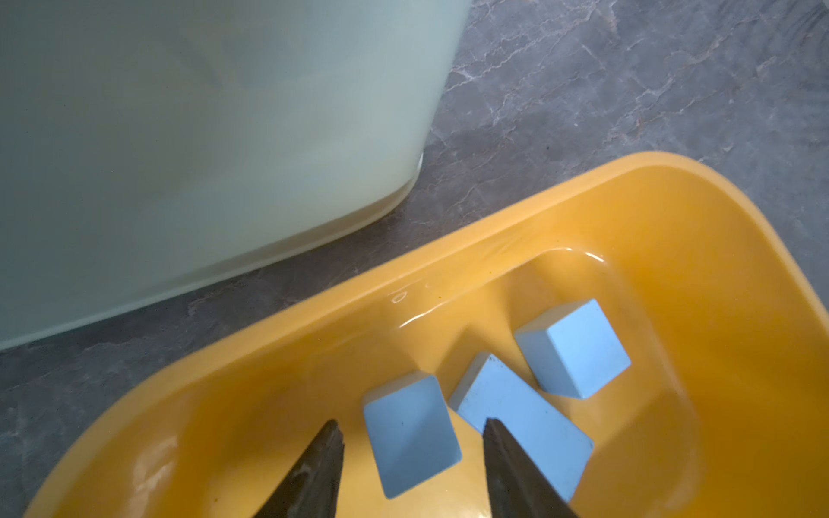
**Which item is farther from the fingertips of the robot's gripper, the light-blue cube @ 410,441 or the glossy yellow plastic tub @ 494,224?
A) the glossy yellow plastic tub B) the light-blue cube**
A

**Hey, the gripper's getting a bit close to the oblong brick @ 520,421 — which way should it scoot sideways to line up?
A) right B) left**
A

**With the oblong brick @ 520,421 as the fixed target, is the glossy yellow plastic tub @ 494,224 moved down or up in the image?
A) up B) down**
B

